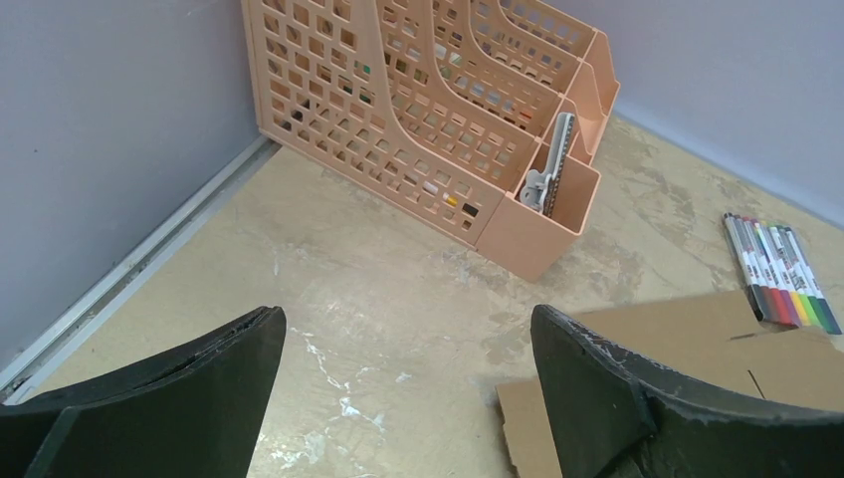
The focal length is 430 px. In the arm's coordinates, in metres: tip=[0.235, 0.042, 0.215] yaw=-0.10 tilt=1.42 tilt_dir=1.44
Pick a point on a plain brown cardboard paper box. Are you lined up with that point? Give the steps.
Plain brown cardboard paper box: pixel (699, 334)
Spot straight below the gripper: (355, 425)
Gap right in the image ≈ 0.335 m
Gap up in the image ≈ 0.099 m
Image right, in the arm's axes = (cos(yaw), sin(yaw)) = (cos(-0.10), sin(-0.10)) = (0.995, -0.100)
Image up, in the arm's axes = (-sin(yaw), cos(yaw)) = (0.100, 0.995)
Move = gap right × image right + gap up × image up = 0.335 × (0.995, -0.100) + 0.099 × (0.100, 0.995) = (0.343, 0.065) m
Goal = tip + move = (0.235, 0.042) + (0.343, 0.065) = (0.578, 0.107) m
Length of the move = √(0.343² + 0.065²) = 0.349 m
Lined up (within 0.02 m)? 0.349 ≥ 0.02, so no
